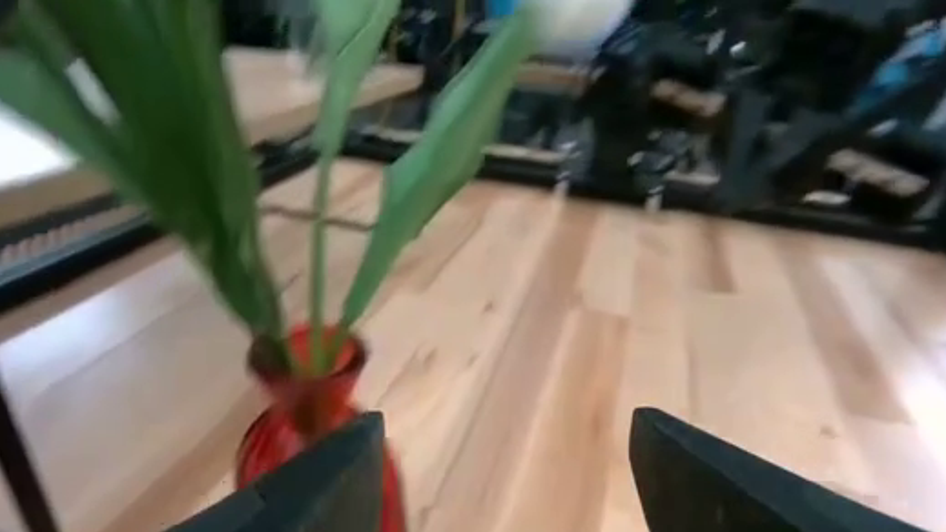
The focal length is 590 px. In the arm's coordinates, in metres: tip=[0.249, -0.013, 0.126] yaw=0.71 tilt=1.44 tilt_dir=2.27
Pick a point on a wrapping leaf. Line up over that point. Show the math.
Wrapping leaf: at (438, 166)
Where the gripper would land: below the picture
Gap right in the picture ~ -0.019 m
Gap up in the picture ~ 0.065 m
Picture right, in the arm's axes = (cos(yaw), sin(yaw)) = (cos(0.71), sin(0.71)) = (0.758, 0.652)
Picture up, in the arm's axes = (-sin(yaw), cos(yaw)) = (-0.652, 0.758)
Move = gap right * picture right + gap up * picture up = -0.019 * (0.758, 0.652) + 0.065 * (-0.652, 0.758) = (-0.057, 0.037) m
Goal = tip + move = (0.249, -0.013) + (-0.057, 0.037) = (0.192, 0.024) m
Distance to move = sqrt((-0.057)**2 + 0.037**2) = 0.068 m
Lined up before moving (within 0.02 m)? 0.068 >= 0.02, so no
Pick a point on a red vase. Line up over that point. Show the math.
Red vase: at (312, 409)
Where the gripper would land: below the picture
Gap right in the picture ~ -0.050 m
Gap up in the picture ~ 0.058 m
Picture right, in the arm's axes = (cos(yaw), sin(yaw)) = (cos(0.71), sin(0.71)) = (0.758, 0.652)
Picture up, in the arm's axes = (-sin(yaw), cos(yaw)) = (-0.652, 0.758)
Move = gap right * picture right + gap up * picture up = -0.050 * (0.758, 0.652) + 0.058 * (-0.652, 0.758) = (-0.076, 0.011) m
Goal = tip + move = (0.249, -0.013) + (-0.076, 0.011) = (0.173, -0.002) m
Distance to move = sqrt((-0.076)**2 + 0.011**2) = 0.077 m
Lined up before moving (within 0.02 m)? 0.077 >= 0.02, so no
